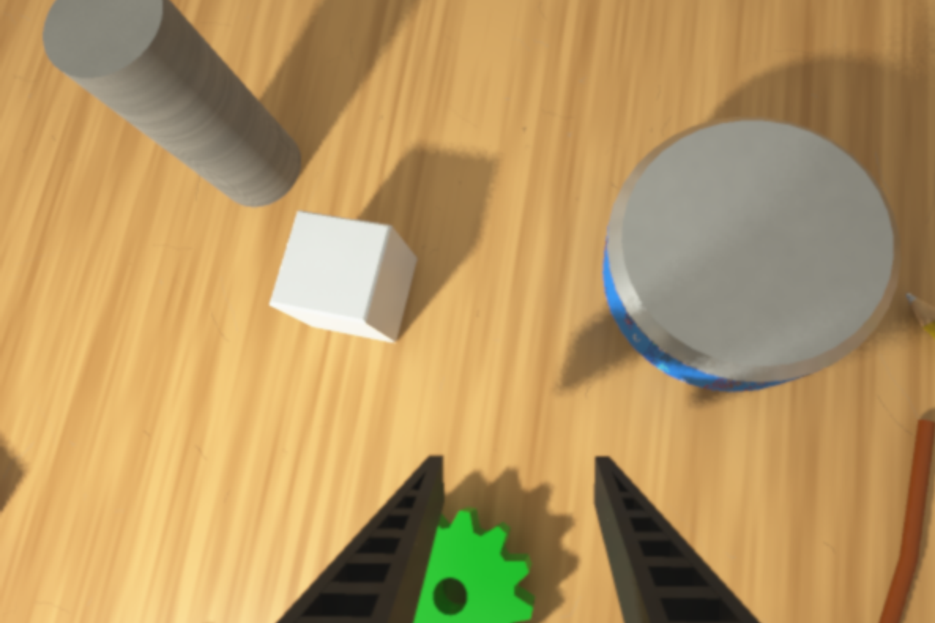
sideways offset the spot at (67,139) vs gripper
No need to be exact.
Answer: 20 cm to the left or so.
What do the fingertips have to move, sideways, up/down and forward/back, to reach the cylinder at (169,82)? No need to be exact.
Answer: Roughly 10 cm to the left, 11 cm up and 2 cm forward.
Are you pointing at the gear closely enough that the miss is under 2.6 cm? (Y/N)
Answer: N
